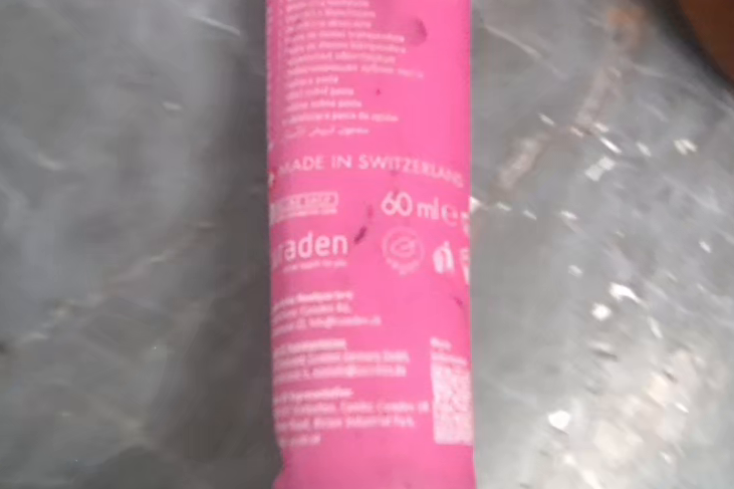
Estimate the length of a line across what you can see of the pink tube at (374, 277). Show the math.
Physical size ≈ 3.0 cm
Opposite edges: (270, 279), (469, 277)
Size in pixels = √((469 − 270)² + (279 − 277)²) = 199 px
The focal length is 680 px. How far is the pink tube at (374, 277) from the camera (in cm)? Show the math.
Depth = focal length × physical size / size in pixels = 680 × 3.0 / 199 = 10.3 cm
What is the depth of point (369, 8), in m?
0.114
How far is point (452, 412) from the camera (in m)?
0.091
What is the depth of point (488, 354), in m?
0.131
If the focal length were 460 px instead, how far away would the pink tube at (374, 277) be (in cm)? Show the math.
Depth = focal length × physical size / size in pixels = 460 × 3.0 / 199 = 6.9 cm
